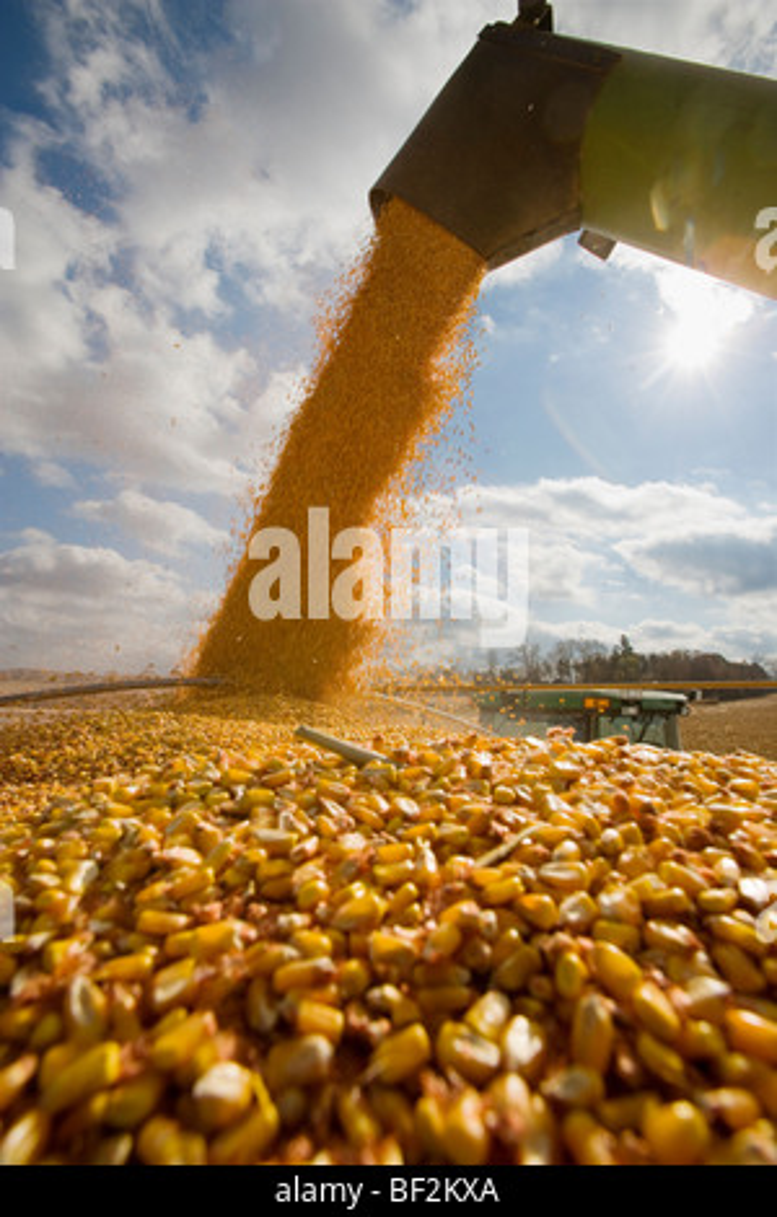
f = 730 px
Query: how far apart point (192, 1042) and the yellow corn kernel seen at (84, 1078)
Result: About 0.5 inches.
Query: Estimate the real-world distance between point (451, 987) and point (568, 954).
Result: About 0.7 inches.
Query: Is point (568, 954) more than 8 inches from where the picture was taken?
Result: No.
